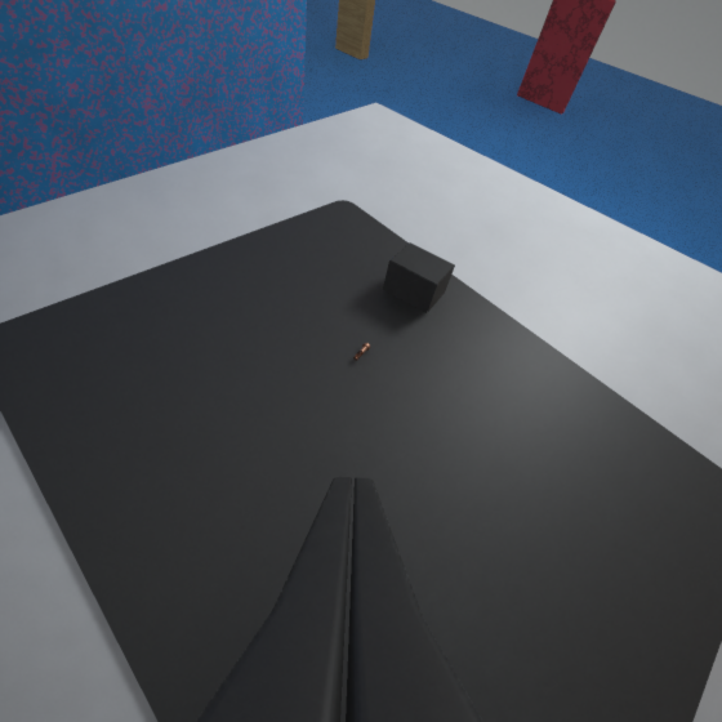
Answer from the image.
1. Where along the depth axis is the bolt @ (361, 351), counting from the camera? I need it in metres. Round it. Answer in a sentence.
From the look of it, the bolt @ (361, 351) is 0.33 m from the camera.
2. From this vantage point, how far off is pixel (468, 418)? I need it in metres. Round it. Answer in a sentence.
From the viewpoint of this photo, pixel (468, 418) is 0.31 m away.
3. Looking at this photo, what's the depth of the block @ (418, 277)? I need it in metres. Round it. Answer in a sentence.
In this image, the depth of the block @ (418, 277) is roughly 0.35 m.
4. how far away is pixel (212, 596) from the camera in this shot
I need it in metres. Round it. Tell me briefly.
The depth of pixel (212, 596) is 0.22 m.
